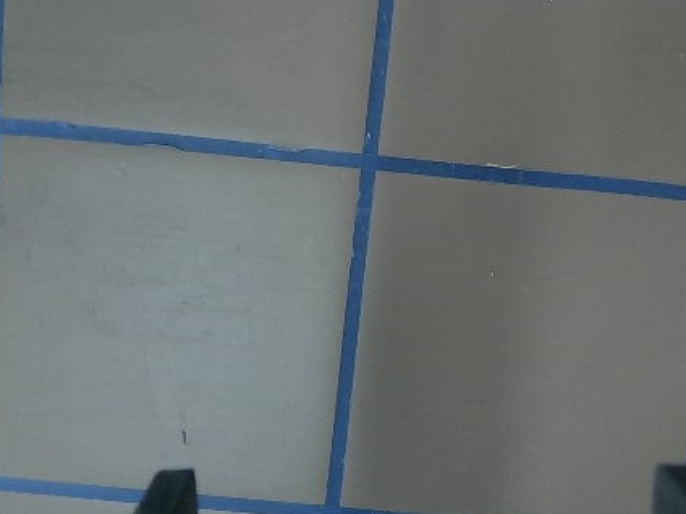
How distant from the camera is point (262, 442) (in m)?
0.51

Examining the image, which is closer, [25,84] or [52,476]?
[25,84]

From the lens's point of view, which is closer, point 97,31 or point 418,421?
point 97,31

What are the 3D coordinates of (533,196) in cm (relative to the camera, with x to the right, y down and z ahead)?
(12.3, -3.9, 48.1)

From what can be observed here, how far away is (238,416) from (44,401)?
12.9cm

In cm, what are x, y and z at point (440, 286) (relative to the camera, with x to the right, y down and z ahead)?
(6.4, 2.0, 49.2)

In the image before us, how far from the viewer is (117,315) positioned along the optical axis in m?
0.50

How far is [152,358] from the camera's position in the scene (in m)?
0.50

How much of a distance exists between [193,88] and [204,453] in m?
0.24

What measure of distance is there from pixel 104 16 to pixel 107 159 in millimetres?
89

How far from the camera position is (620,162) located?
0.48m

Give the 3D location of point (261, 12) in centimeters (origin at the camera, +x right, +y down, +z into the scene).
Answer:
(-5.1, -15.4, 46.4)

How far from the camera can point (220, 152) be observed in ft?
1.57

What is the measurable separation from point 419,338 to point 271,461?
13.0 cm

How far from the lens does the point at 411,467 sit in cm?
51.2

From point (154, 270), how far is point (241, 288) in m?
0.06

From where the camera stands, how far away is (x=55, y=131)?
1.571 feet

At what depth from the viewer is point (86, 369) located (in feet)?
1.66

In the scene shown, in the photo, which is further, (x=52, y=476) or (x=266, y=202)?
(x=52, y=476)

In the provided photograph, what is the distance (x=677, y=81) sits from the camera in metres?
0.47

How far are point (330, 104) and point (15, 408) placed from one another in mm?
290
